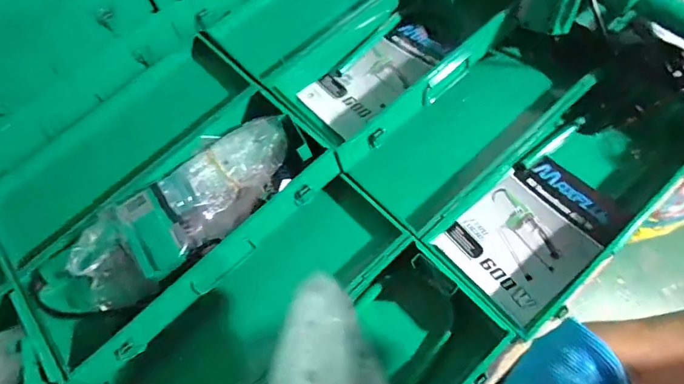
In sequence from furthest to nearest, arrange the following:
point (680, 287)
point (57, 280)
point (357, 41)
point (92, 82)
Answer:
point (680, 287)
point (357, 41)
point (92, 82)
point (57, 280)

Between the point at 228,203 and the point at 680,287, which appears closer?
the point at 228,203

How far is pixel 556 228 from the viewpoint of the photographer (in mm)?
547

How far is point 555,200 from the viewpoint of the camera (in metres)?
0.562

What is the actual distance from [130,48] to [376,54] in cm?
32.9

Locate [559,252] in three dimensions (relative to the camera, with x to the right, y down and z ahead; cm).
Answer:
(26.0, 7.2, 53.5)

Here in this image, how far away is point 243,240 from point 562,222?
383 mm

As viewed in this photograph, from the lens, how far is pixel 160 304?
0.477 meters

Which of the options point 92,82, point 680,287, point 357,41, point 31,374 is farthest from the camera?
point 680,287

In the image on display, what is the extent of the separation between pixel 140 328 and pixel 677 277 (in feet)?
4.303

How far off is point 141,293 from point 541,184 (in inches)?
20.04

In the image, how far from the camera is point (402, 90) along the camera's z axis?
1.939 feet

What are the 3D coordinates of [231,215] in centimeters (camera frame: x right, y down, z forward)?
(-13.3, 2.8, 53.9)

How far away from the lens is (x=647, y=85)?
1.750 feet

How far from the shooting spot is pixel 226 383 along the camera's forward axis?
0.593 metres

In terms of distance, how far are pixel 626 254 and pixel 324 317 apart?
1.114 meters

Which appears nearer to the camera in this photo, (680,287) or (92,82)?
(92,82)

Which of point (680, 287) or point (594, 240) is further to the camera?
point (680, 287)

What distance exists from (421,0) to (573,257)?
0.393 m

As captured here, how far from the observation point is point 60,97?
58.5 centimetres

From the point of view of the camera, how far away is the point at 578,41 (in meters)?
0.587

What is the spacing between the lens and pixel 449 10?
0.620 meters

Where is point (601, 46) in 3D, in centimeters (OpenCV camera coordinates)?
(32.6, -18.2, 56.3)
